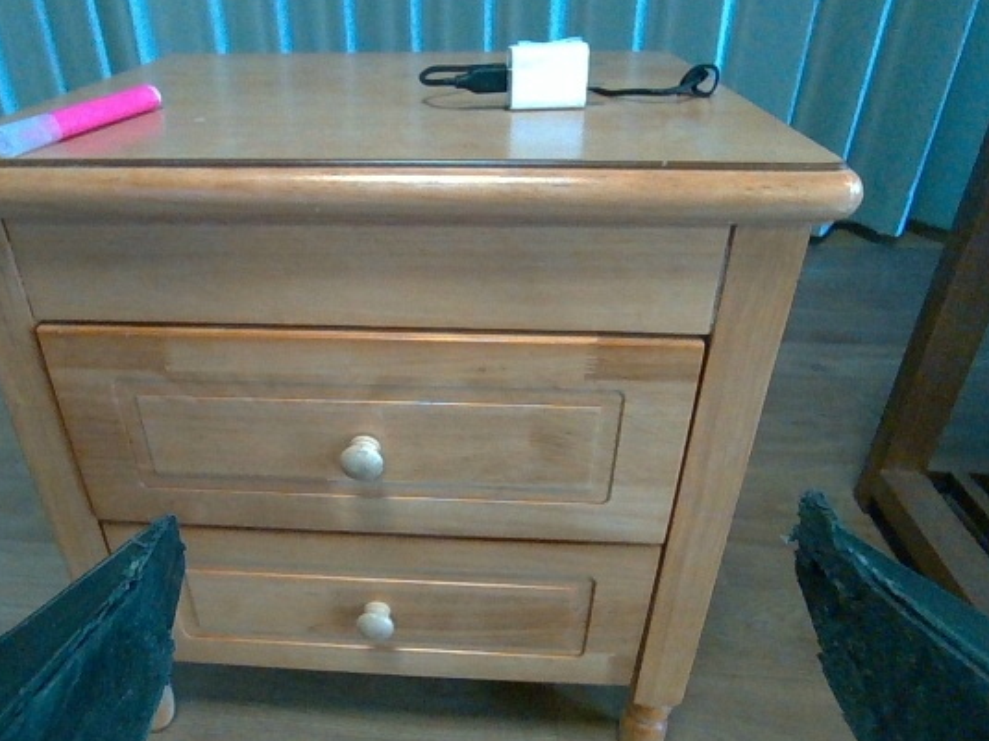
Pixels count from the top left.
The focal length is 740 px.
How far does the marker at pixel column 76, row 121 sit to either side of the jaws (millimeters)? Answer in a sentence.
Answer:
Taken left-right from the claw, the marker at pixel column 76, row 121 is located 202 millimeters to the left.
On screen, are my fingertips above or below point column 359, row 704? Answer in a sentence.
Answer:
In the picture, the fingertips are above point column 359, row 704.
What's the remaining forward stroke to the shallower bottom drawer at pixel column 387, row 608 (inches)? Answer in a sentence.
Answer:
The shallower bottom drawer at pixel column 387, row 608 lies ahead of the gripper tips, along the gripper axis, by 11.4 inches.
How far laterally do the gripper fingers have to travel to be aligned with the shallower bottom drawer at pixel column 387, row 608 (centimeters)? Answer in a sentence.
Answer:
Centering the tool tip on the shallower bottom drawer at pixel column 387, row 608 calls for a sideways translation of 2.9 centimeters to the left.
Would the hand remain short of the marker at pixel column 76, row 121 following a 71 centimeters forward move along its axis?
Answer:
No
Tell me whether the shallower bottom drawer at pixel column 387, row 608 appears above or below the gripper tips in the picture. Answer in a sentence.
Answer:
In the picture, the shallower bottom drawer at pixel column 387, row 608 is below the gripper tips.
